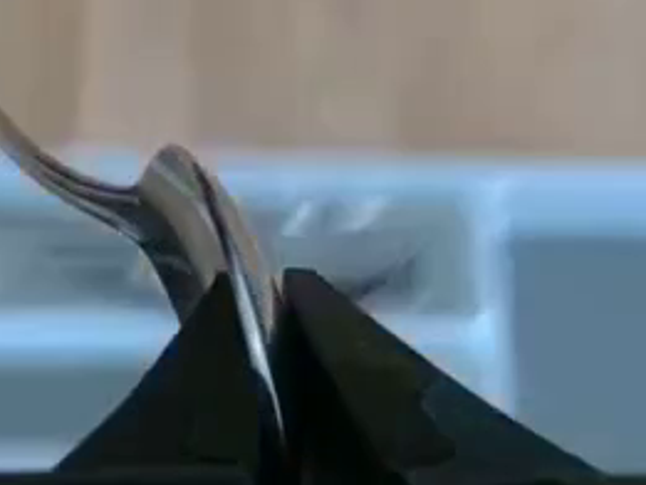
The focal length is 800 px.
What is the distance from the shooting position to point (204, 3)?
13.90 inches

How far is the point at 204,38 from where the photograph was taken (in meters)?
0.351

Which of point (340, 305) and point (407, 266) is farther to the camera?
point (407, 266)

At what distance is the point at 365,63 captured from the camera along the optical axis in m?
0.371

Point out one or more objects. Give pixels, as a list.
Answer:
- spoon [127, 191]

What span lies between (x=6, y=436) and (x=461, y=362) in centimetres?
17.7

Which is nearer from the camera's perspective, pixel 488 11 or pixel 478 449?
pixel 478 449

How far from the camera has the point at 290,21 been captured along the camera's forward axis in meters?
0.364

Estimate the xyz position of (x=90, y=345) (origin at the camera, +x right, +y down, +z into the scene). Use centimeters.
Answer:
(-8.9, 3.9, 30.0)

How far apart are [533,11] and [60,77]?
0.227 m

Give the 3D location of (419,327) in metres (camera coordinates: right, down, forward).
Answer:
(0.035, 0.032, 0.327)

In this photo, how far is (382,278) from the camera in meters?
0.332

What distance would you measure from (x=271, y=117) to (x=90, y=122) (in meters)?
0.080

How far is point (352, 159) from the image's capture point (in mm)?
362

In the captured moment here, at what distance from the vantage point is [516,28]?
0.395 meters

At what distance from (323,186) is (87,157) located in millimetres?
103

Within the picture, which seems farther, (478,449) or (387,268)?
(387,268)

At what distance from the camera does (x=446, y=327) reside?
1.071 ft
